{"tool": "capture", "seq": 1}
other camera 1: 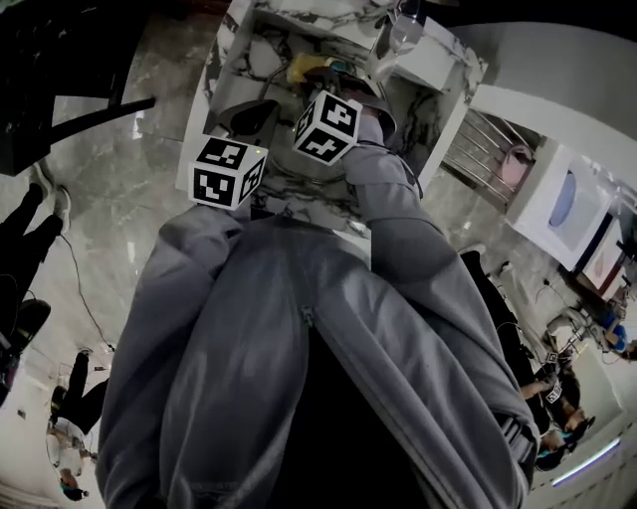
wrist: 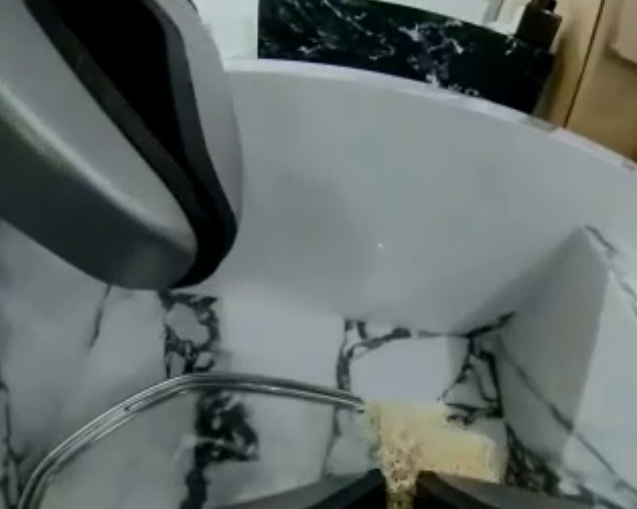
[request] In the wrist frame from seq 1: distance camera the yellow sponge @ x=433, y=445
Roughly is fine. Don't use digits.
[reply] Nine centimetres
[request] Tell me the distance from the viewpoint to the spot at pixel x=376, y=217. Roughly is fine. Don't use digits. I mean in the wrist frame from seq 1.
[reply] Eighteen centimetres
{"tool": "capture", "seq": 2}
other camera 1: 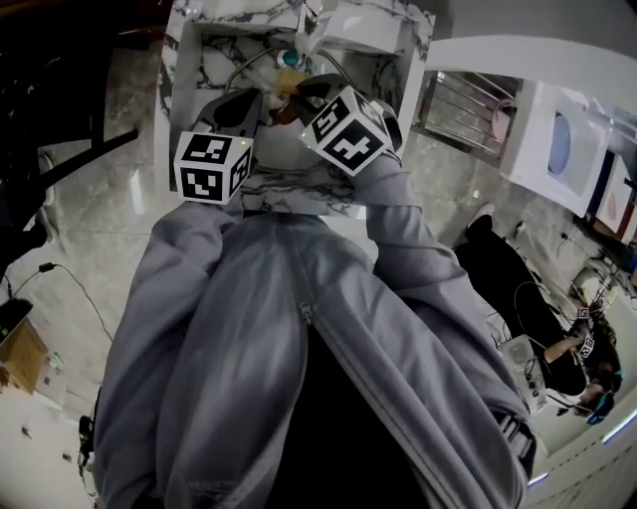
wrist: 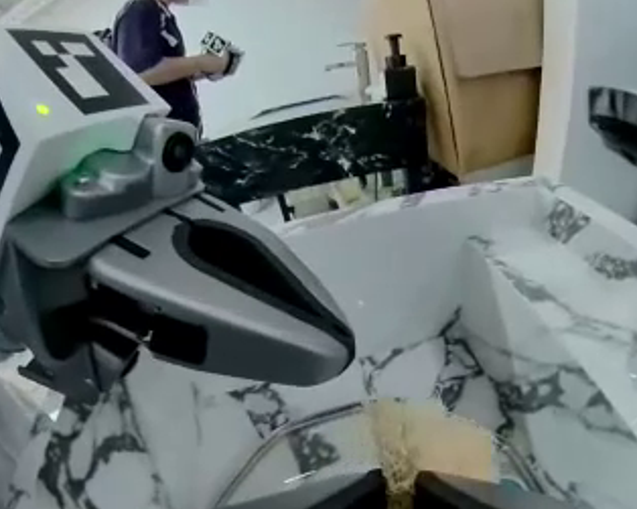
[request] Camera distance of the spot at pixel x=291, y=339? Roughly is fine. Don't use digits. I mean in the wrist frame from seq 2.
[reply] Eleven centimetres
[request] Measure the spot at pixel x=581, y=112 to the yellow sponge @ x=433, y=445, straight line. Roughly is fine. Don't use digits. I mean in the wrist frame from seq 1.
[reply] Fifty-nine centimetres
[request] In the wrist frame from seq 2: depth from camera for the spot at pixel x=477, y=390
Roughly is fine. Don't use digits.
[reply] Twenty-six centimetres
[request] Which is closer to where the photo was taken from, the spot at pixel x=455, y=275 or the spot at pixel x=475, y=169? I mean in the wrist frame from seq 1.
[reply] The spot at pixel x=475, y=169
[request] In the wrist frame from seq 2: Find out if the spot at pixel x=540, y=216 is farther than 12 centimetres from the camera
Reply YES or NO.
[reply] YES
